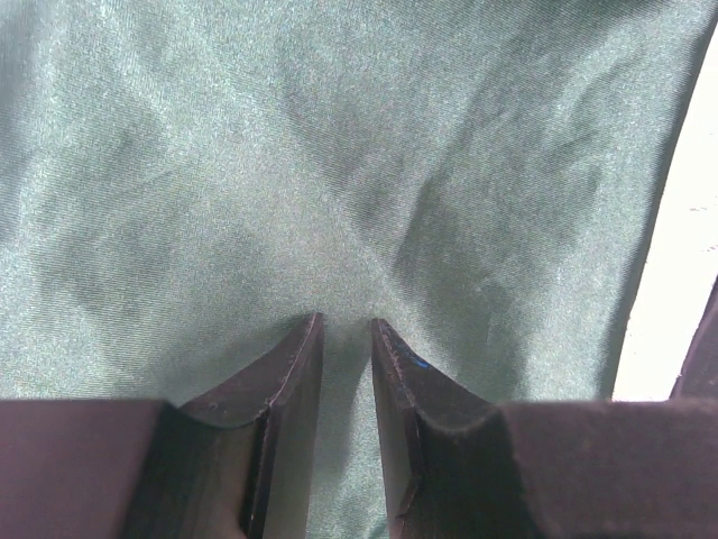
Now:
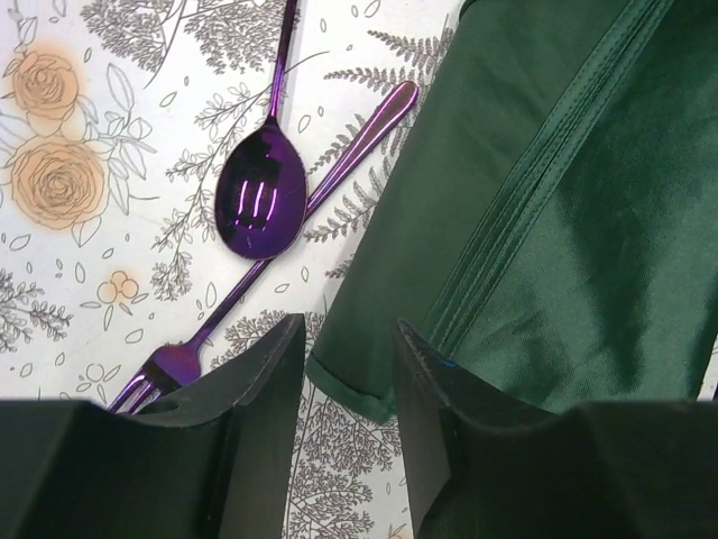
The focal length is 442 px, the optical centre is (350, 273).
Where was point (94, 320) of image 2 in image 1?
out of view
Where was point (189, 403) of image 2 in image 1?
on the gripper
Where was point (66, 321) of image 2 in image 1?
out of view
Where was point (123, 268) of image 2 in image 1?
out of view
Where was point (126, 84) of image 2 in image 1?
out of view
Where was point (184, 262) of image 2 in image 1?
out of view
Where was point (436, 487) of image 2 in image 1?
on the gripper
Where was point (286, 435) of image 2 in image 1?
on the gripper
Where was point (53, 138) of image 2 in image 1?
out of view
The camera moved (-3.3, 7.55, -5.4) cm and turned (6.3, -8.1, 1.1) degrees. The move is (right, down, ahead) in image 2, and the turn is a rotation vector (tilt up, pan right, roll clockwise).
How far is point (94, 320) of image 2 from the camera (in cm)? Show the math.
Same point in image 1: out of view, so can't triangulate
Estimated depth ≈ 19.4 cm
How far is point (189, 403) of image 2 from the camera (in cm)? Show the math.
Same point in image 1: it moves with the camera, so can't triangulate
Estimated depth ≈ 7.5 cm
